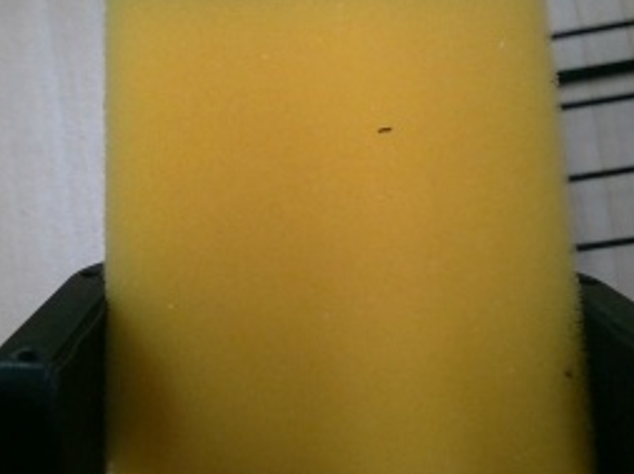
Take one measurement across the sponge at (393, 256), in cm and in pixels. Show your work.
True size ≈ 6.0 cm
Edge pixels: (106, 260), (569, 255)
Size in the image = √((569 - 106)² + (260 - 255)²) = 463 px
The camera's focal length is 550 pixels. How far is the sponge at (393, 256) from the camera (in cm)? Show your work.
Depth = focal length × true size / size in the image = 550 × 6.0 / 463 = 7.1 cm
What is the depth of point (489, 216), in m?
0.068
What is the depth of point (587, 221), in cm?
16.4
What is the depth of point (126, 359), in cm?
6.9
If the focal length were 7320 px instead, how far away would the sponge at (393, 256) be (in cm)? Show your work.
Depth = focal length × true size / size in the image = 7320 × 6.0 / 463 = 94.9 cm
